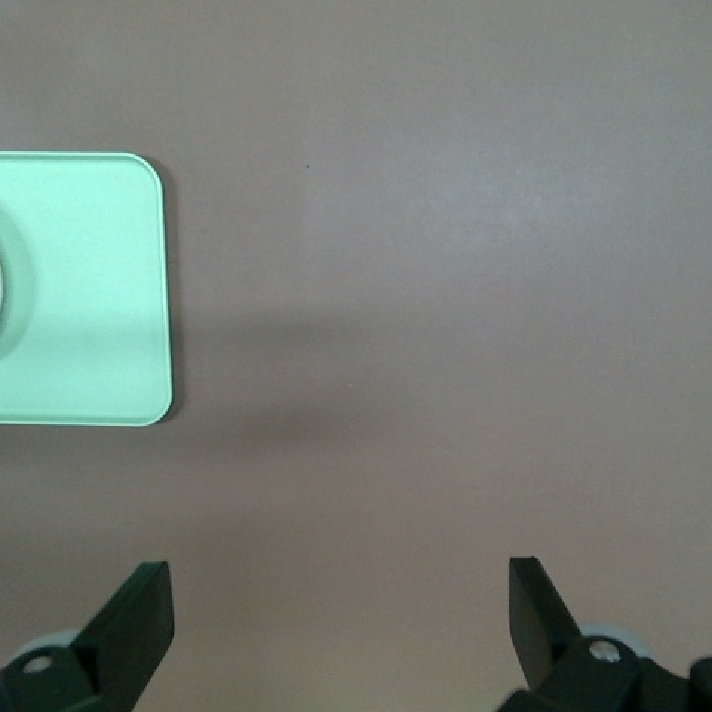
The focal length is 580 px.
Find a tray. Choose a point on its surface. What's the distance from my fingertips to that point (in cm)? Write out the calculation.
Where the fingertips would meet: pixel (341, 567), depth ≈ 16.4 cm
Tray: pixel (76, 352), depth ≈ 57.4 cm
Forward = object depth − fingertip depth = 57.4 − 16.4 = 41.0 cm
Right of the fingertips ≈ -29.3 cm
Down from the fingertips ≈ -6.6 cm
Total distance = √(forward² + right² + down²) = √(41.0² + (-29.3)² + (-6.6)²) = 50.8 cm
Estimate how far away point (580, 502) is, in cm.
59.4
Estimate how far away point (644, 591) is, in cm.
61.0
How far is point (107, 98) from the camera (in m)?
0.534
